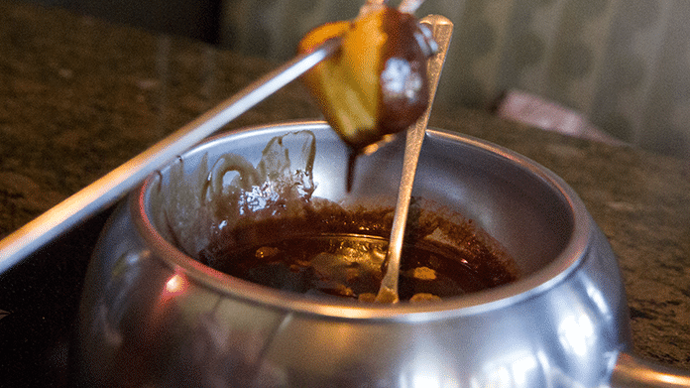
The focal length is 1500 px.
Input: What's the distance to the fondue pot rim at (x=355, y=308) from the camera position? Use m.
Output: I'd estimate 0.468 m.
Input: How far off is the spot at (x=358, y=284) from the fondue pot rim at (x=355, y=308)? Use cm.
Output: Around 9.4 cm, point to point.
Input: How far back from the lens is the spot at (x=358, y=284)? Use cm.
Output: The camera is 56.2 cm from the spot at (x=358, y=284).
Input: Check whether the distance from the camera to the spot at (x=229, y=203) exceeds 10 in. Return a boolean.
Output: true
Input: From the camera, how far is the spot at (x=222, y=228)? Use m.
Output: 0.574 m, roughly.
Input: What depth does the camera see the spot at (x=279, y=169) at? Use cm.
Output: 58.2 cm, roughly.
